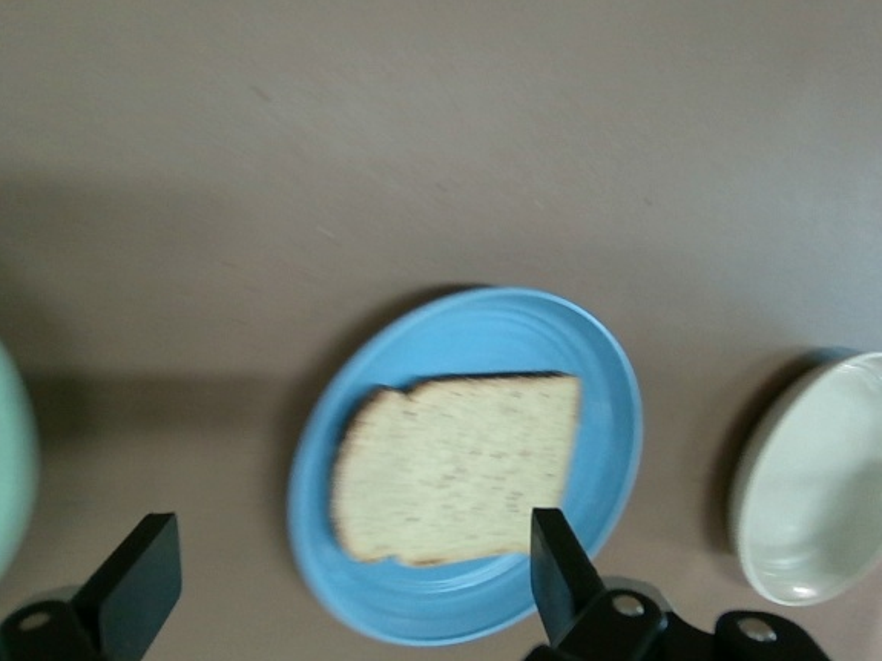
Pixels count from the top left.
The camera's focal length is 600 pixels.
(1) From this vantage point, how far off is the bread slice near (444, 468)?
(A) 0.925m (B) 0.533m (C) 1.605m (D) 0.307m
Solution: D
(2) Which way must you shift to be aligned with the bread slice near (444, 468): left or right?
(A) left (B) right
Solution: B
